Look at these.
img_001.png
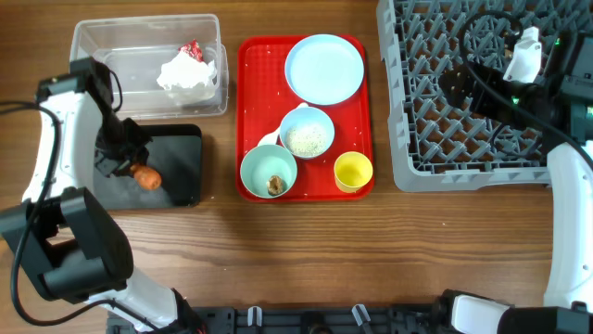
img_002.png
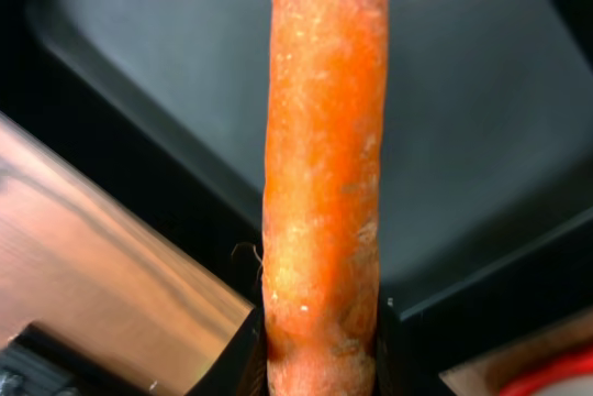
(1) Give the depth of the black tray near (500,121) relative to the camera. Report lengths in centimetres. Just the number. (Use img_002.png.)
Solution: 15.8
